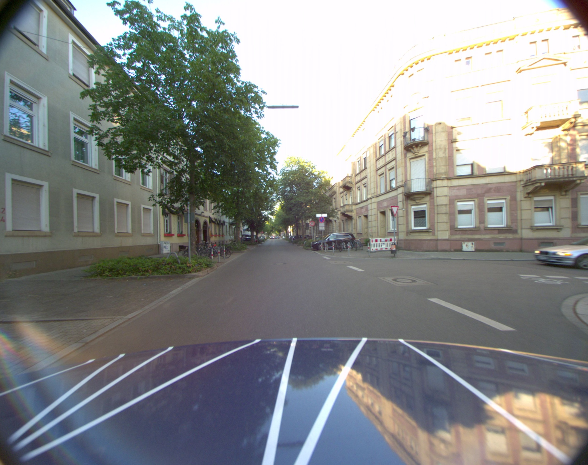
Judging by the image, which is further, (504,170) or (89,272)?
(504,170)

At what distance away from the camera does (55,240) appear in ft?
29.8

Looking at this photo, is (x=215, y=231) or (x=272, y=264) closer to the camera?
(x=272, y=264)

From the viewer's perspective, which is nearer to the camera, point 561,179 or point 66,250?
point 66,250

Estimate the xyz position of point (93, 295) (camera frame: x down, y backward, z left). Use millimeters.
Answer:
(1802, -6153, 6018)

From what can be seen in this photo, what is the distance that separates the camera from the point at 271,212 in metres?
41.9

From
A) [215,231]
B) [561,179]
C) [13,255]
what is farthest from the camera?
[215,231]

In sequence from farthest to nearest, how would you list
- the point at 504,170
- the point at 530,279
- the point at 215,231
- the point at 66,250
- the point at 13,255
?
1. the point at 215,231
2. the point at 504,170
3. the point at 66,250
4. the point at 13,255
5. the point at 530,279

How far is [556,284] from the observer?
6.49 metres

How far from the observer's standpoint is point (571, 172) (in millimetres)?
11839

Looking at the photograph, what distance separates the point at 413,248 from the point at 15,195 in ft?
68.9

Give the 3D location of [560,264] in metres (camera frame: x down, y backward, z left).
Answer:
(1.23, -8.46, -10.87)

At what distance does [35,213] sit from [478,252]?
2358 cm

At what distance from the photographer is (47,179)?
28.9 feet

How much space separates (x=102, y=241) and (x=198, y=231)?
1531 cm

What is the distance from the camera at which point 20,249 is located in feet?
25.8

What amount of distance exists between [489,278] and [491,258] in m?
6.97

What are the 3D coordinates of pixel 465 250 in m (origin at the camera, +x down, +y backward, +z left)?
(1.02, -13.94, -11.50)

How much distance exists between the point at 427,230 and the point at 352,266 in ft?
27.1

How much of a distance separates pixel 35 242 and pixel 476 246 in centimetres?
2328

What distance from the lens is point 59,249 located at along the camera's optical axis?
9.27 meters

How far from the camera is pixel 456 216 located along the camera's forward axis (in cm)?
1420

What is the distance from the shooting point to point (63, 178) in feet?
31.1
